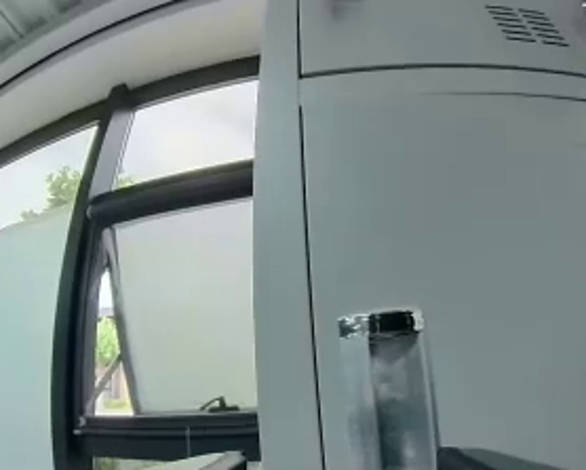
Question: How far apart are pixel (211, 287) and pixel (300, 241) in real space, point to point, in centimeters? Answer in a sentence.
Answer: Measured in 3D, the distance from pixel (211, 287) to pixel (300, 241) is 99.3 centimeters.

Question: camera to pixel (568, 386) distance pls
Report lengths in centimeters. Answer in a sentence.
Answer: From the viewpoint of this photo, pixel (568, 386) is 10.9 centimeters away.

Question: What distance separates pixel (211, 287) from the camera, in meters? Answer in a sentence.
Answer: The range from the camera to pixel (211, 287) is 1.105 meters.

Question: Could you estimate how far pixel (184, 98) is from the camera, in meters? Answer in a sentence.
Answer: Along the camera's viewing axis, pixel (184, 98) is 1.488 meters out.

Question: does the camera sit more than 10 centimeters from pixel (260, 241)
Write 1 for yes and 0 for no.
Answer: 1

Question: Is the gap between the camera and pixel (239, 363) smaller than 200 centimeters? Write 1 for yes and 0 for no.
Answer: 1

